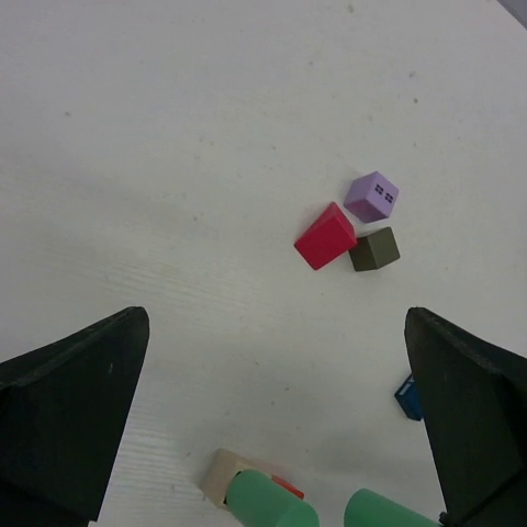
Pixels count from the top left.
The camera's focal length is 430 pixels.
[request] A vertical partition drawn in the image halfway between the long green cylinder at 258,502 and the purple house block at 372,194 splits the picture in two. Which part holds the purple house block at 372,194: right or left?
[A] right
[B] left
[reply] A
[request] For someone looking through this camera's viewfinder, is the purple house block at 372,194 on their right or left?
[A] right
[B] left
[reply] A
[request] Pulled directly away from the camera, would the long green cylinder at 258,502 lead the way ahead of the blue block at 406,395?
[A] no
[B] yes
[reply] A
[request] To bring the blue block at 406,395 within the gripper's grasp, should the gripper travel toward the camera image's left side?
[A] no
[B] yes
[reply] A
[request] If the photo is rotated 180 degrees, on which side of the long green cylinder at 258,502 does the blue block at 406,395 appear, left or right?
[A] right
[B] left
[reply] B
